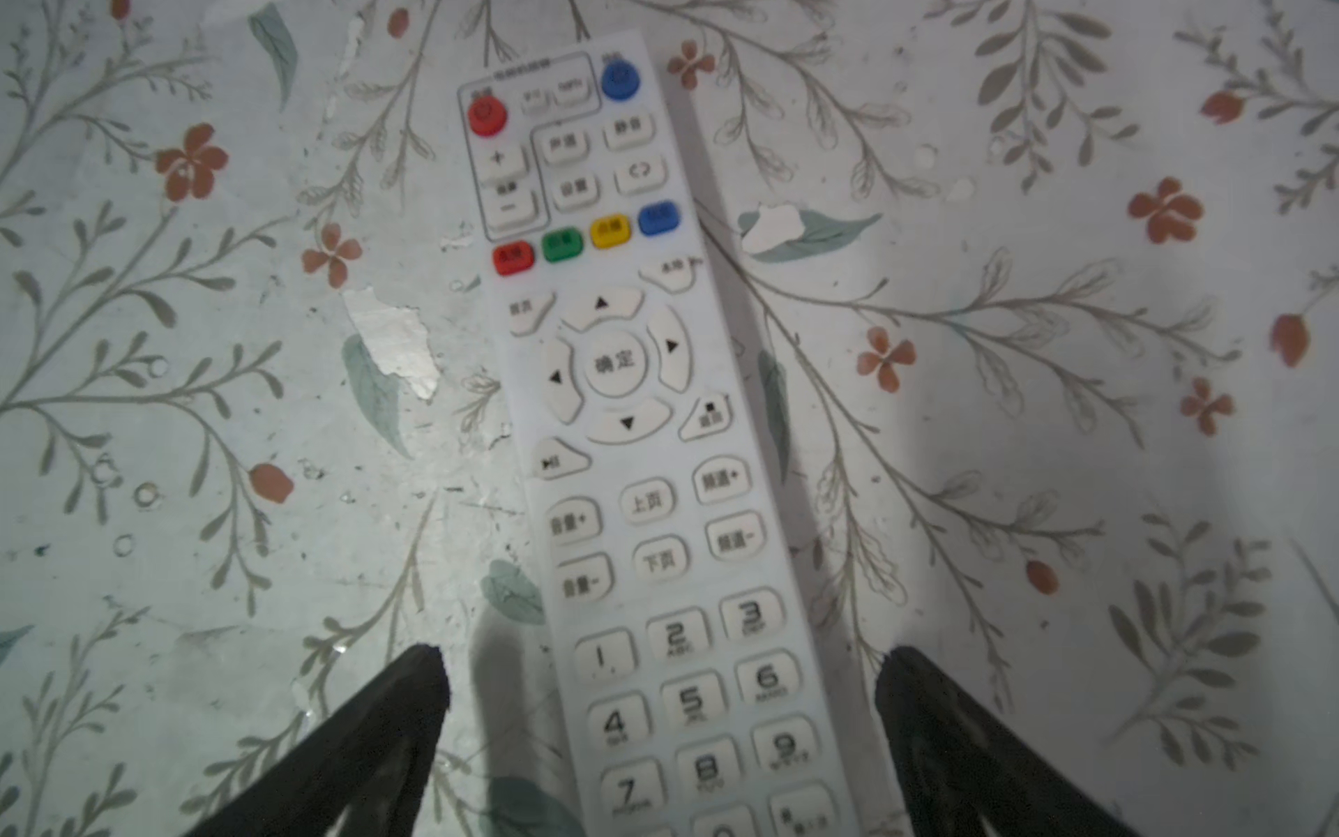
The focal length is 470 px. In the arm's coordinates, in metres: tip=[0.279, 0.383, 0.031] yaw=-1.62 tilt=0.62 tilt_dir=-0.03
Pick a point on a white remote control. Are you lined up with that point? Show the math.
White remote control: pixel (690, 681)
Where the gripper would land if lowered straight down: (659, 673)
Gap right in the picture ≈ 0.006 m
Gap up in the picture ≈ 0.000 m
Picture right, in the arm's axes = (cos(yaw), sin(yaw)) = (cos(-1.62), sin(-1.62)) = (-0.049, -0.999)
Picture up, in the arm's axes = (-sin(yaw), cos(yaw)) = (0.999, -0.049)
Move = gap right × picture right + gap up × picture up = 0.006 × (-0.049, -0.999) + 0.000 × (0.999, -0.049) = (0.000, -0.006) m
Target = tip + move = (0.279, 0.383) + (0.000, -0.006) = (0.279, 0.377) m
Distance to move = √(0.000² + (-0.006)²) = 0.006 m
Lined up (within 0.02 m)? 0.006 < 0.02, so yes
